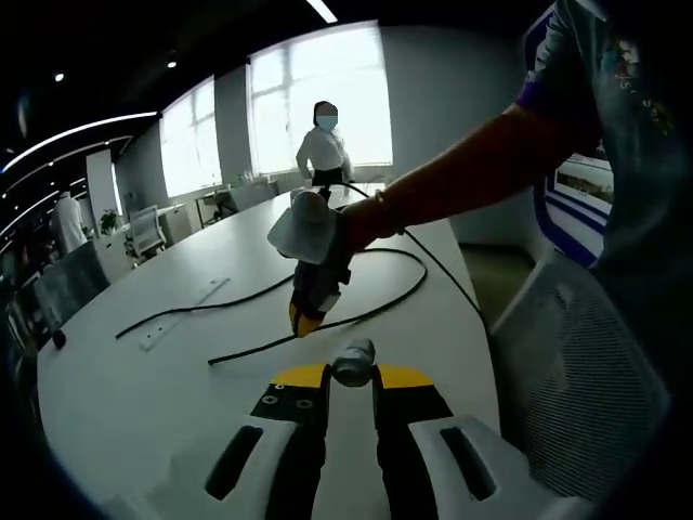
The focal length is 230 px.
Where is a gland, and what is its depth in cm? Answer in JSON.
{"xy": [352, 362], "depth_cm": 10.7}
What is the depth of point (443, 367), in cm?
26.5
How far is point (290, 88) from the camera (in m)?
2.214
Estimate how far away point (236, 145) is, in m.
2.783
